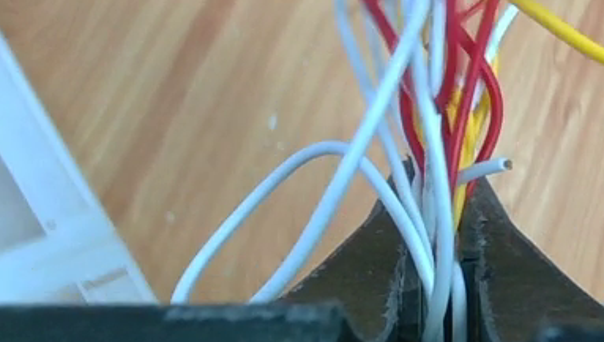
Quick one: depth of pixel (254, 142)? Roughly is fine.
Pixel (254, 142) sits about 15 inches away.
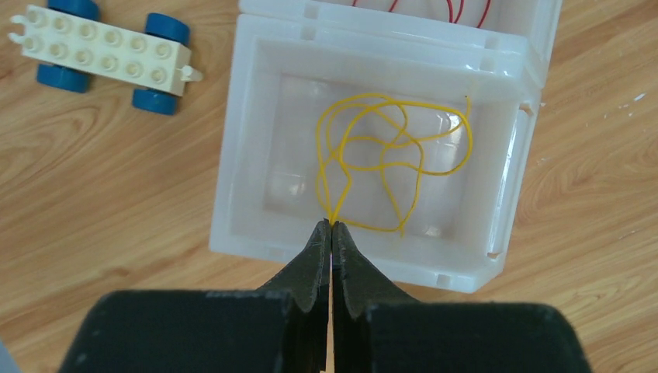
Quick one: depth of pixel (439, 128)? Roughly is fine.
Pixel (439, 128) sits about 10 inches away.
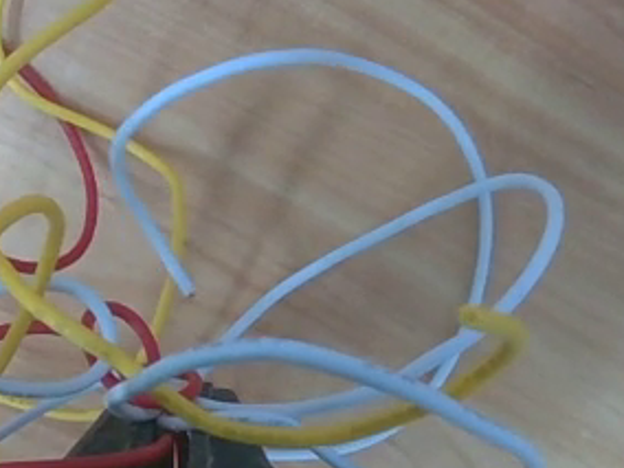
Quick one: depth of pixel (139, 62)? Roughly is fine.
Pixel (139, 62) sits about 6 inches away.
